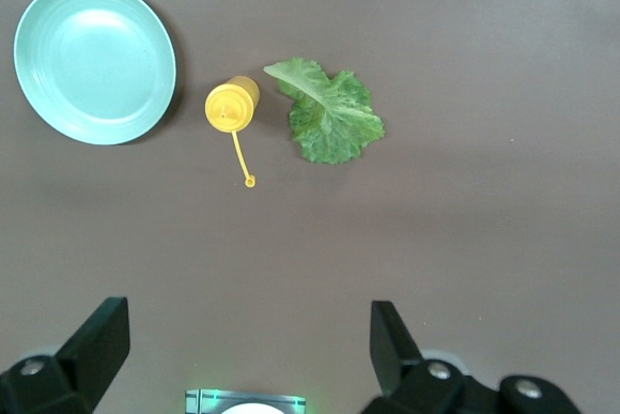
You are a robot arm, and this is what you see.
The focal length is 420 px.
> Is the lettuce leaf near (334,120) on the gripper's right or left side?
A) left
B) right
B
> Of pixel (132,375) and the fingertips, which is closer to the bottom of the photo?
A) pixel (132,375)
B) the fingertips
A
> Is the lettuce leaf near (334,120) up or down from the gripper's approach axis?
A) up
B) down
A
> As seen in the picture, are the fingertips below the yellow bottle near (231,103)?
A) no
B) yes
B
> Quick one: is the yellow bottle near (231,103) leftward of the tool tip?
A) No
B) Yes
B
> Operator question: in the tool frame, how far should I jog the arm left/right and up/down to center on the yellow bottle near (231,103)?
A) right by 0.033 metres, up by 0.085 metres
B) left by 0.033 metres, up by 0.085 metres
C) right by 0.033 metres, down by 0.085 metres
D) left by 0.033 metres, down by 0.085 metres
B
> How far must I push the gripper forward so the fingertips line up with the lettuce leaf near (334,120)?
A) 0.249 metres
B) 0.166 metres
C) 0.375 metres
C
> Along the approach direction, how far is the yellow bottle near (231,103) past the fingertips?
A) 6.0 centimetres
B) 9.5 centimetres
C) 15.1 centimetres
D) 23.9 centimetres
D
